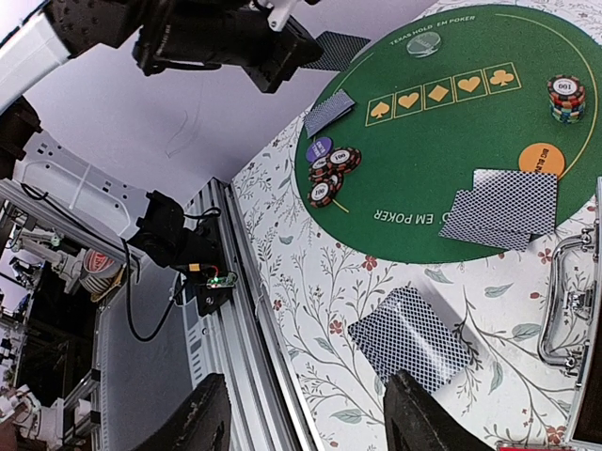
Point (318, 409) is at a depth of 28.3 centimeters.
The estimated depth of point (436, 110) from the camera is 36.8 centimeters.
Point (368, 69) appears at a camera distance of 50.8 centimeters.
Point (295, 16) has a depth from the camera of 51.4 centimeters.
